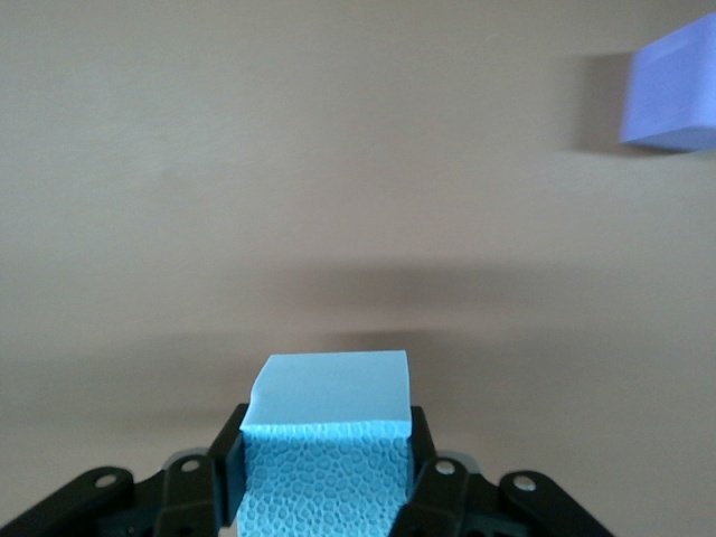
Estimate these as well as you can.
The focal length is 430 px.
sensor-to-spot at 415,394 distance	30.8cm.
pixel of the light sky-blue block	326,442
